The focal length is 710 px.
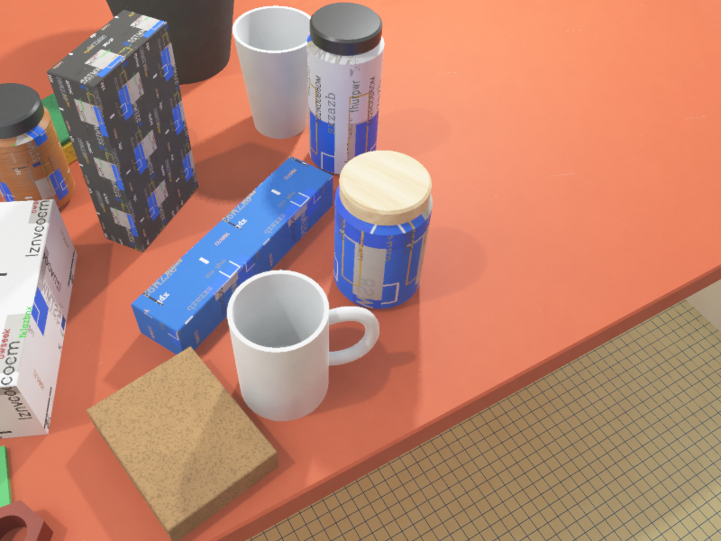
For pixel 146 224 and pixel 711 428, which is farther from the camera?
pixel 711 428

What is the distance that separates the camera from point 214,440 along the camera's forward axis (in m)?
0.47

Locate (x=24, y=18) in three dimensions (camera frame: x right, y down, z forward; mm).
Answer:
(-389, -292, 821)

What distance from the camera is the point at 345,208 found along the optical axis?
50.9 centimetres

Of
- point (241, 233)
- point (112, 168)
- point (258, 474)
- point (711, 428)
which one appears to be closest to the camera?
point (258, 474)

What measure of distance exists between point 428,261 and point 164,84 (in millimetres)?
258

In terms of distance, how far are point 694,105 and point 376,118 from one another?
37.1 centimetres

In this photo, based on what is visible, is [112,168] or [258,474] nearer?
[258,474]

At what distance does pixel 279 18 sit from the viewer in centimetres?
66.9

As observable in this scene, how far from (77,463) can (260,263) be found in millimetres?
199

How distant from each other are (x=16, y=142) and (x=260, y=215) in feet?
0.65

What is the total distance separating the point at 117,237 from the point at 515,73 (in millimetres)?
465

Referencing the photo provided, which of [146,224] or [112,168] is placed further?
[146,224]

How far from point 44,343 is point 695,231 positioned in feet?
1.82

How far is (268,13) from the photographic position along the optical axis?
0.66 m

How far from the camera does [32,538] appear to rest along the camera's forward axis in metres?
0.43

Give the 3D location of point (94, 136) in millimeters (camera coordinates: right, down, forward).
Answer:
(-192, -97, 511)

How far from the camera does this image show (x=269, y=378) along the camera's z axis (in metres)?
0.46

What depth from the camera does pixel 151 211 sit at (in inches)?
23.32

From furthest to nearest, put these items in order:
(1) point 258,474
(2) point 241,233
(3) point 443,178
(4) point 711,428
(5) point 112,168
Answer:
(4) point 711,428 > (3) point 443,178 > (2) point 241,233 > (5) point 112,168 > (1) point 258,474

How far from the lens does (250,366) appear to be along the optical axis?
0.46 metres

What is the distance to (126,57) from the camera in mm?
494

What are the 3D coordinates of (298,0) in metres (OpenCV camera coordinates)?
(-0.076, -0.331, 0.869)
